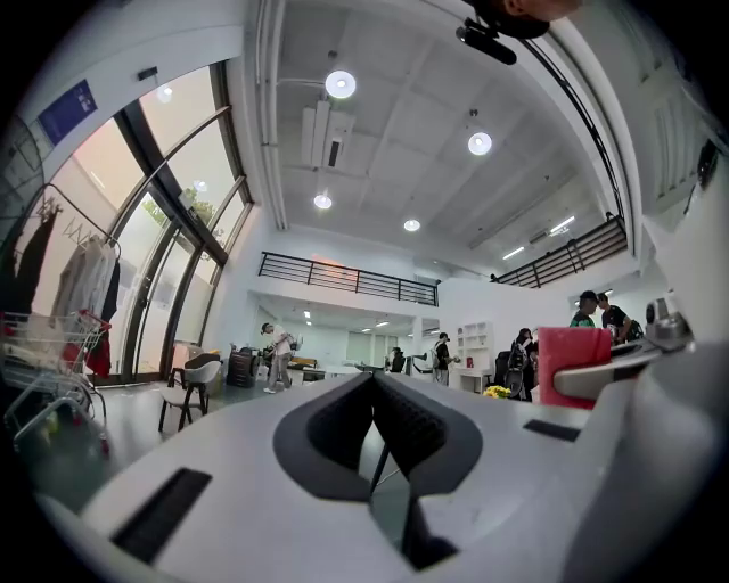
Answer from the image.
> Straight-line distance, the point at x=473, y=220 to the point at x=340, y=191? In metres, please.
4.65
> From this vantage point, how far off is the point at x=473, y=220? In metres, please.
5.35
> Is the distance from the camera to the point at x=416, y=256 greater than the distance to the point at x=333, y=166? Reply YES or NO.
YES
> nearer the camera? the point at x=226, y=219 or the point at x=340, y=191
point at x=226, y=219
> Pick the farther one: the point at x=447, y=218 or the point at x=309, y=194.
point at x=447, y=218
